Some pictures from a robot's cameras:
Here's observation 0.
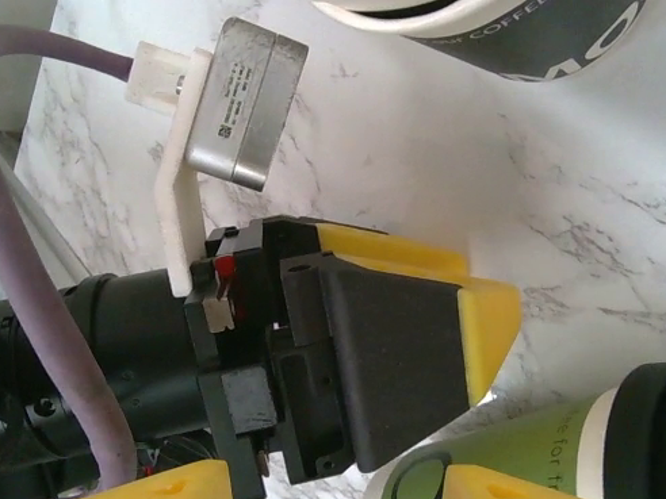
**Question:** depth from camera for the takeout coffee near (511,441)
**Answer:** Somewhere near 0.15 m.

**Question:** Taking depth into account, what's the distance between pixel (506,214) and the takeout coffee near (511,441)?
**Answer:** It's about 0.09 m.

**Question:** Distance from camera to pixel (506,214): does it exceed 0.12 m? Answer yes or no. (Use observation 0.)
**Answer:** yes

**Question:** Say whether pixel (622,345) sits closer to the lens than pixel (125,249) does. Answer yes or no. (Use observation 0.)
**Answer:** yes

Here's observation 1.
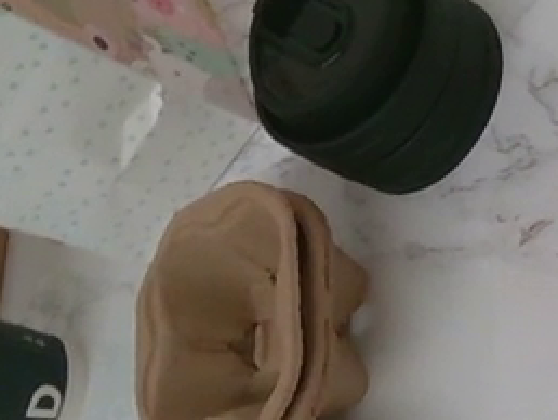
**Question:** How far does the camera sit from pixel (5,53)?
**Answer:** Approximately 0.38 m.

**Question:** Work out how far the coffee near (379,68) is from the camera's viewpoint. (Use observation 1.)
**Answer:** Estimated at 0.31 m.

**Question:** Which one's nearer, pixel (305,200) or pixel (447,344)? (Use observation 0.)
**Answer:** Pixel (447,344) is the nearer one.

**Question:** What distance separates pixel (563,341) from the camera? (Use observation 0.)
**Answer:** That's 0.20 m.

